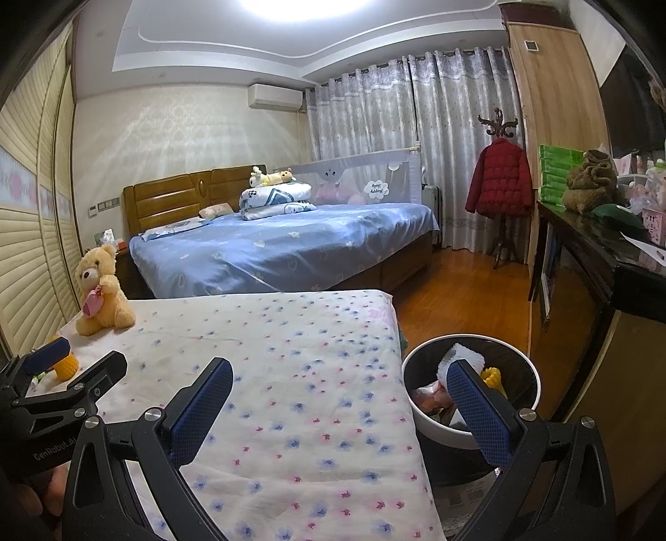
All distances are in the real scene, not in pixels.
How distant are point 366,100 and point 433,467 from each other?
3320mm

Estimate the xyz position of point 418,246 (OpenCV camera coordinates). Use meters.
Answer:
(0.547, -0.274, 1.690)

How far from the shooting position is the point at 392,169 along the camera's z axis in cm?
195.2

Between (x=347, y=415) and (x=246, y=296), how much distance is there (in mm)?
386

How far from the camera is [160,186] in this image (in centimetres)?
197.2

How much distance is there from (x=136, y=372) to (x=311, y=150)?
356.7 cm

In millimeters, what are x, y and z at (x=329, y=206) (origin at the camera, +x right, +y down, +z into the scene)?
(-86, -731, 2286)

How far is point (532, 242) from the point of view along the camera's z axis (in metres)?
1.527

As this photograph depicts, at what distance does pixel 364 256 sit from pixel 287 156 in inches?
106.02

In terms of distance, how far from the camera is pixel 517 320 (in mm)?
1162

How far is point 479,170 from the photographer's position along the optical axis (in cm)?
184.3

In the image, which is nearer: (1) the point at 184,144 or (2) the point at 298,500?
(2) the point at 298,500

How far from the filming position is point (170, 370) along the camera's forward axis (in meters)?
0.311

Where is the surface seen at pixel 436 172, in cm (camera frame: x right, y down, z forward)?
(100.5, -116.5, 232.6)

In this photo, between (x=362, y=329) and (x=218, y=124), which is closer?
(x=362, y=329)

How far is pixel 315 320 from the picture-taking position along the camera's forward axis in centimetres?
42.7

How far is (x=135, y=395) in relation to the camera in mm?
250

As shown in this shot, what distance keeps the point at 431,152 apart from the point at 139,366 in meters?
2.795

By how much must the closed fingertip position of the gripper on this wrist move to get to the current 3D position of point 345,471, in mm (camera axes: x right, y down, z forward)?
(5, 122, 48)

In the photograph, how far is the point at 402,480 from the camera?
0.163 meters

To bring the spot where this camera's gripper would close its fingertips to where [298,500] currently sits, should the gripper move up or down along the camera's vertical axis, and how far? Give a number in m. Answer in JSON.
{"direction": "down", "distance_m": 0.135}

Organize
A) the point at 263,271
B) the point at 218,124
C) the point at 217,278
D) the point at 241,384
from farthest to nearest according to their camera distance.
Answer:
the point at 218,124 → the point at 263,271 → the point at 217,278 → the point at 241,384

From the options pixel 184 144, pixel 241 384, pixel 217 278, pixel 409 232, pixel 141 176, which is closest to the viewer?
pixel 241 384

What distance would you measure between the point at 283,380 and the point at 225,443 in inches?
4.41

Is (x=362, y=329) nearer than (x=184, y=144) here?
Yes

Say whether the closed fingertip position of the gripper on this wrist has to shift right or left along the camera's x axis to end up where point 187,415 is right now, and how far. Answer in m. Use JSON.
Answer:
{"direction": "left", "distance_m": 0.049}

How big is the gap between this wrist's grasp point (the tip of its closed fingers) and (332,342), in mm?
235
